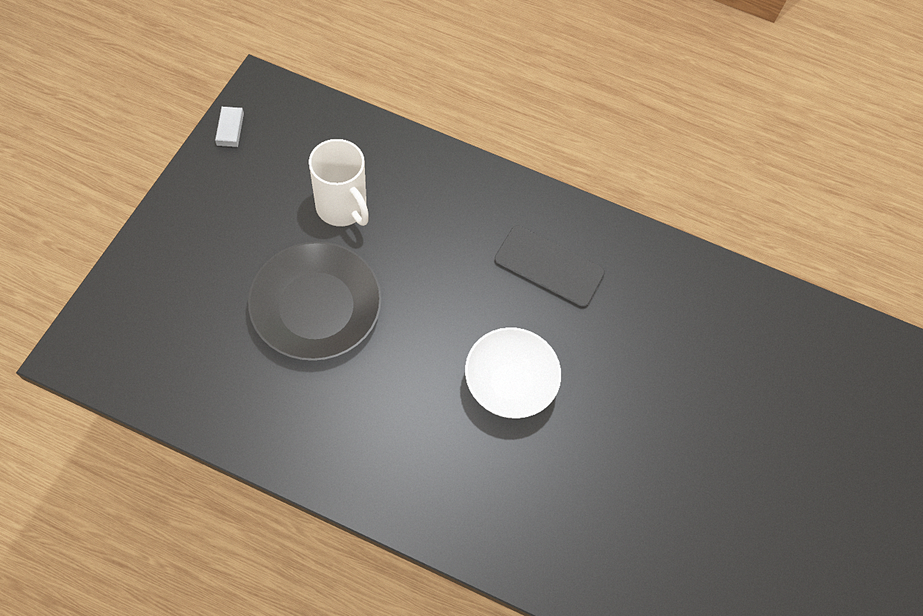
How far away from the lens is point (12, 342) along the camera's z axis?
1.947m

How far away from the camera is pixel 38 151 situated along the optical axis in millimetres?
2165

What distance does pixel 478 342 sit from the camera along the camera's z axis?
3.935ft

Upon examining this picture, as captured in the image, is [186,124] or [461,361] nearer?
[461,361]

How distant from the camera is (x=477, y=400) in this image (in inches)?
45.77

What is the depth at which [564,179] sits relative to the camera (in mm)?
2243

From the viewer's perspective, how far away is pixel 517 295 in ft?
4.215

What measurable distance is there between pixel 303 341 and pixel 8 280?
1.153 metres

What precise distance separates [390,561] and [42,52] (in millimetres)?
1628

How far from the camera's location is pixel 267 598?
5.756 feet

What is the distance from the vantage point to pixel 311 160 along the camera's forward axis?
1.224 meters

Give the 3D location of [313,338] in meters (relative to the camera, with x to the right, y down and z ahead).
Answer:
(-0.211, 0.044, 1.227)

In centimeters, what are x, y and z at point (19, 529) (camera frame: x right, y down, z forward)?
(-91.1, 45.6, 177.7)

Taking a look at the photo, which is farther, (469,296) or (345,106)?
(345,106)

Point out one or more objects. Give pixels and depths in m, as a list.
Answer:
- plate (314,301): 1.252 m
- bowl (513,373): 1.227 m

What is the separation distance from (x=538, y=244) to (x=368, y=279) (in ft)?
0.873

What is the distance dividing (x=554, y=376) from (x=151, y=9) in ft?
5.911

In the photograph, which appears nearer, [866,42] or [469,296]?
[469,296]
